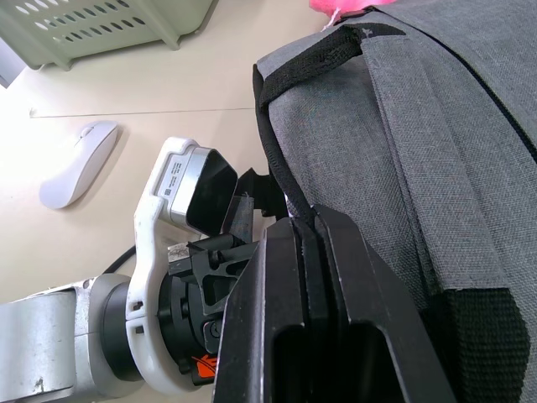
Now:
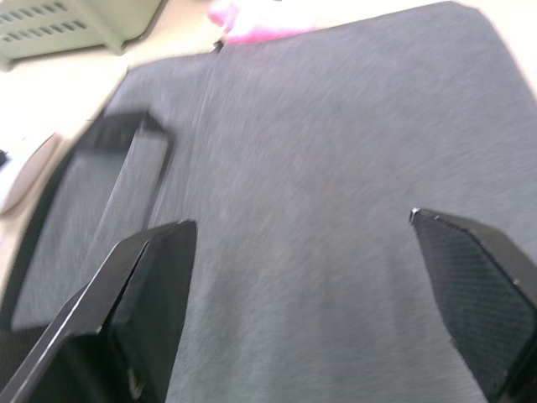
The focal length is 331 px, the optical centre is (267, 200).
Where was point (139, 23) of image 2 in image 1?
[197, 18]
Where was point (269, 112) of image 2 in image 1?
hidden
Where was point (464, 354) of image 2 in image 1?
on the gripper
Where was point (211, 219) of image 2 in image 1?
hidden
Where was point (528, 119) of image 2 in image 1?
out of view
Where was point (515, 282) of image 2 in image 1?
on the gripper
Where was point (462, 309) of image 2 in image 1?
on the gripper
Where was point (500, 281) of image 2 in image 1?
on the gripper
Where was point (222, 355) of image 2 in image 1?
hidden
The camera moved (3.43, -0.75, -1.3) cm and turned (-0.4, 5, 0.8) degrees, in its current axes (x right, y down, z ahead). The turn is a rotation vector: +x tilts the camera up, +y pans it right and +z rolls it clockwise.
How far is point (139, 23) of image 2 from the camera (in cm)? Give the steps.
In image 1: (197, 18)
Lens distortion: small
Corrected for the turn = (197, 18) rotated by (0.4, -5, -0.8) degrees = (163, 12)
Disparity in x = 163 - 139 = 24 px
Pixels from centre = 163 - 267 = -104 px
Depth = (focal length · move right - pixels from centre · move ahead) / disparity = (331 · 3.43 - (-104) · (-1.3)) / 24 = (1135.33 - 135.2) / 24 = 1000.13 / 24 = 41.7 cm
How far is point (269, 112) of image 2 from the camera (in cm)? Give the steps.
In image 1: hidden, so can't triangulate
Depth ≈ 22.0 cm
